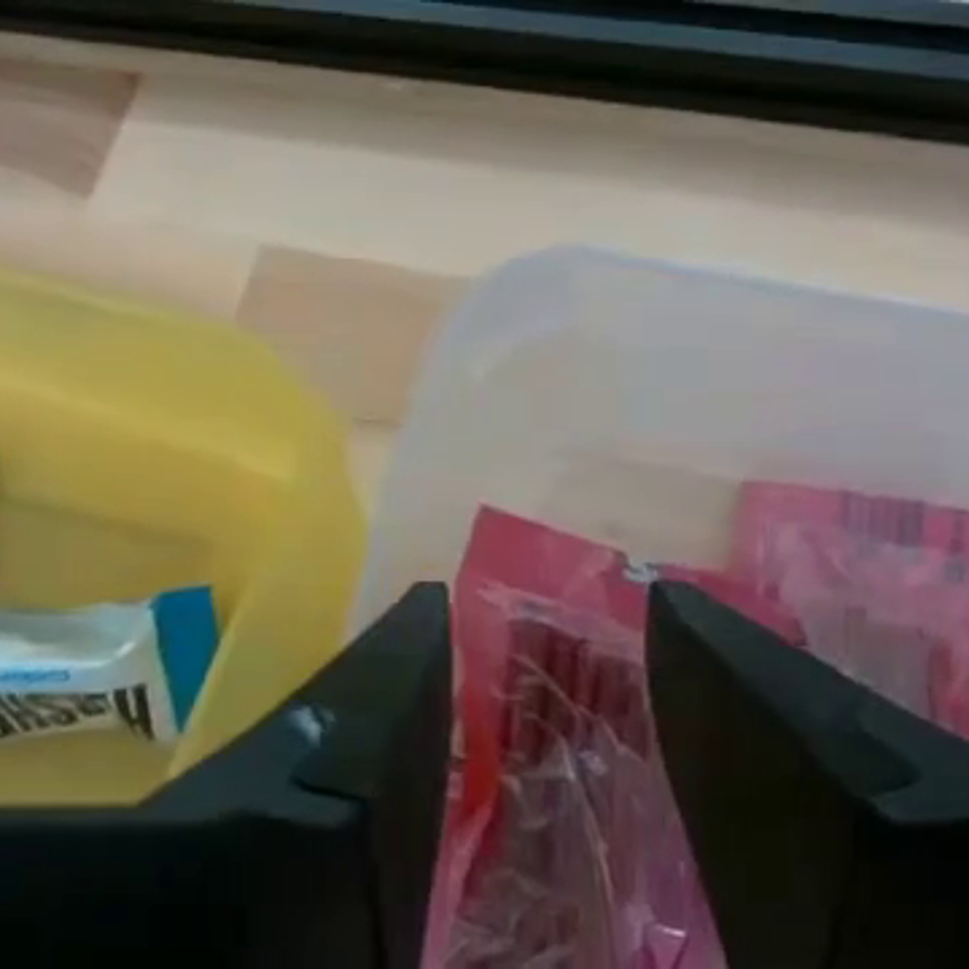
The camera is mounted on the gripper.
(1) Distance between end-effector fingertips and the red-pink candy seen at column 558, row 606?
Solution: 2.1 centimetres
